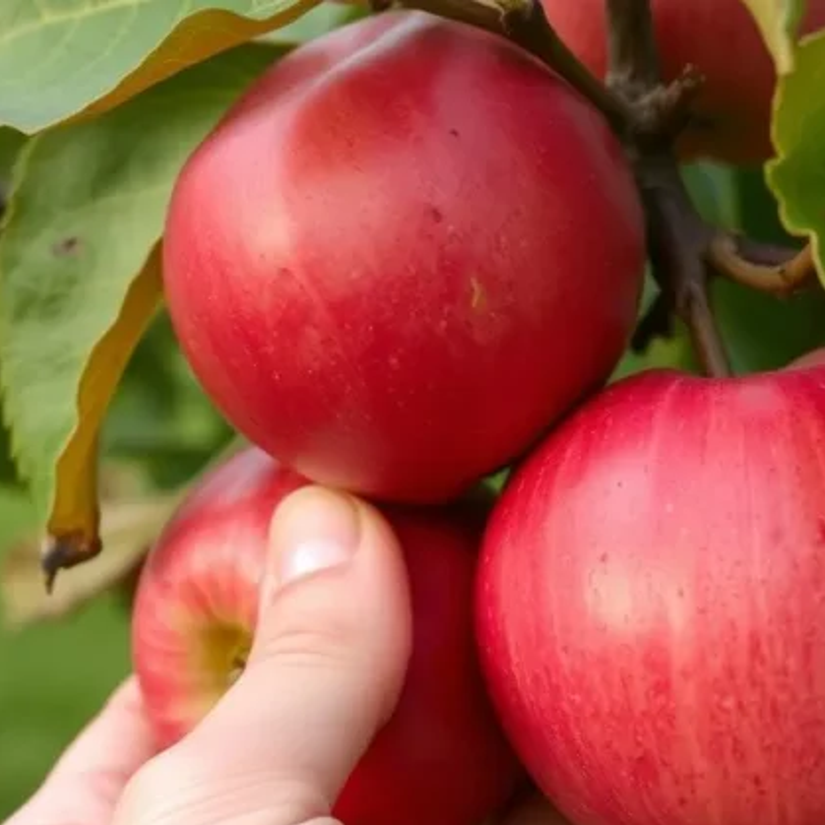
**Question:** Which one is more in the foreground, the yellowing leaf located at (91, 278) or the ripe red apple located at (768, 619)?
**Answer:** The ripe red apple

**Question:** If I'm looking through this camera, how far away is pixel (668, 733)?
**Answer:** 0.342 m

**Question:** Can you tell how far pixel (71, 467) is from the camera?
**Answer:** 0.372 m

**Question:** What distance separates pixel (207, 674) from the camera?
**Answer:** 0.401 m

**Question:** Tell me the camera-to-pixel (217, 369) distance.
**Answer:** 0.359 m

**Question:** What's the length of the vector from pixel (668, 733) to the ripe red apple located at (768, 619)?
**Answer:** 0.021 m

